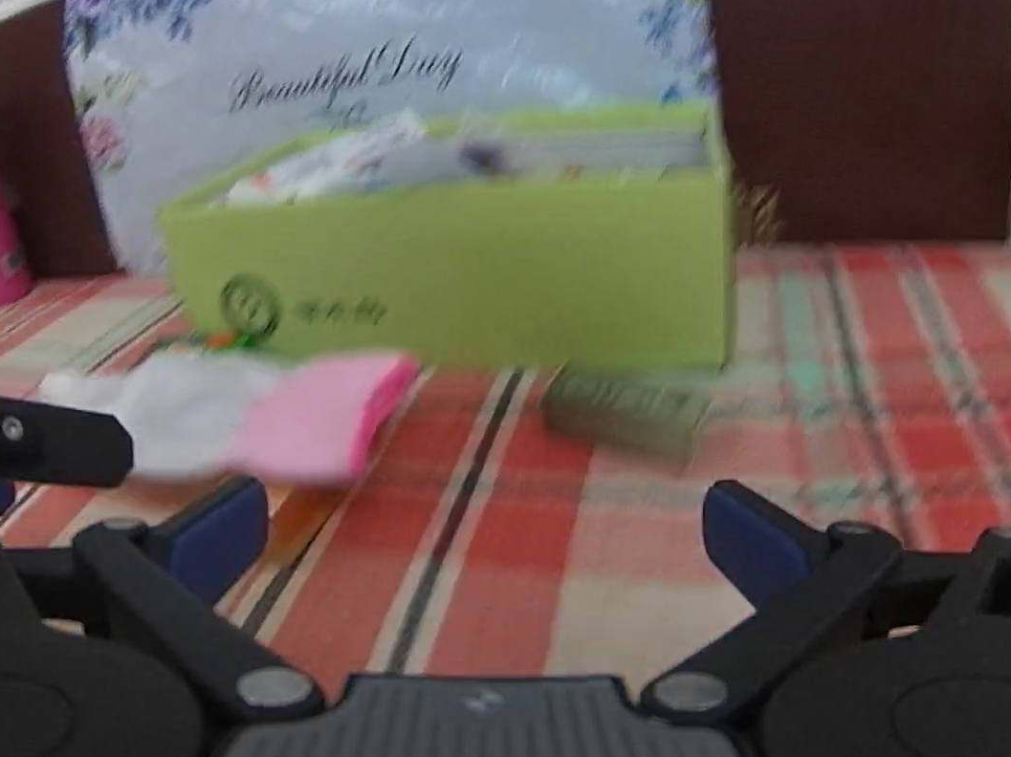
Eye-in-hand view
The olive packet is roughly three centimetres across.
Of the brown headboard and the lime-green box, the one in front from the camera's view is the lime-green box.
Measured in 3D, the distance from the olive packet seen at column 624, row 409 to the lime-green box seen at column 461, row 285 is ten centimetres.
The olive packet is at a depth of twenty-six centimetres.
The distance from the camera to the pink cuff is twenty-four centimetres.
